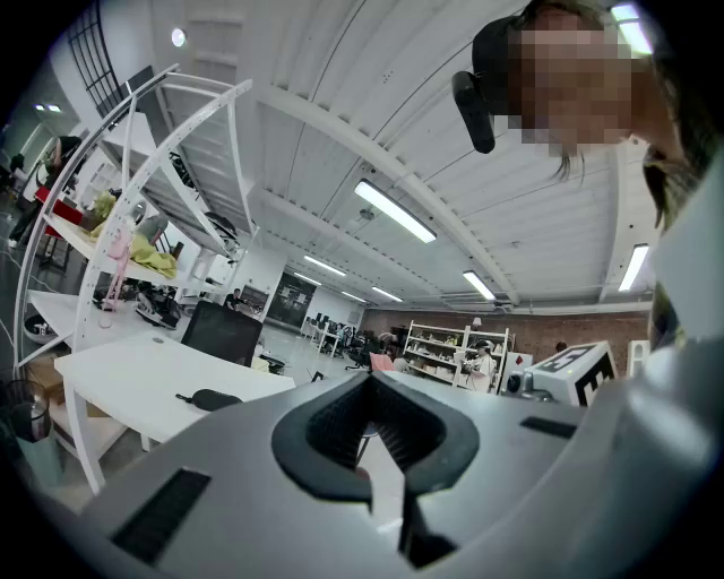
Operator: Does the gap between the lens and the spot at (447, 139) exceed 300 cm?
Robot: no
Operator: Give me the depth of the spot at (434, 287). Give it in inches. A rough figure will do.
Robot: 178 in
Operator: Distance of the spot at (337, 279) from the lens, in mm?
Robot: 5383 mm
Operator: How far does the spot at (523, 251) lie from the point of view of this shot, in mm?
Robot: 2071 mm
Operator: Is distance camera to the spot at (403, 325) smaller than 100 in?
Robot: no
